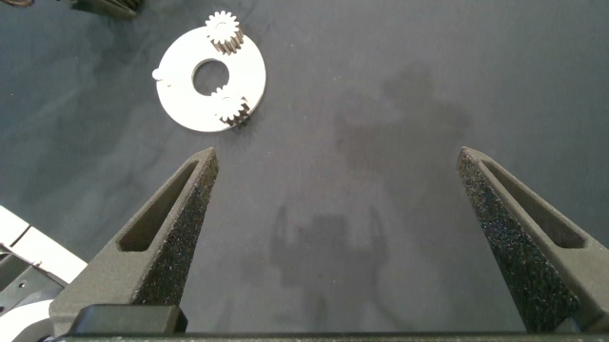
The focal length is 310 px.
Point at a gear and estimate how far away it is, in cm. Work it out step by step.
Location: (225, 33)
Edge pixels: (211, 41), (238, 23)
Apparent size = √((238 - 211)² + (41 - 23)²) = 32 px
Real size ≈ 3.8 cm
Distance = focal length × real size / apparent size = 310 × 3.8 / 32 = 36.8 cm
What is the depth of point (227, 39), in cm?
36.0
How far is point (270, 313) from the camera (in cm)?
35.3
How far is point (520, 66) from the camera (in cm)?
36.8
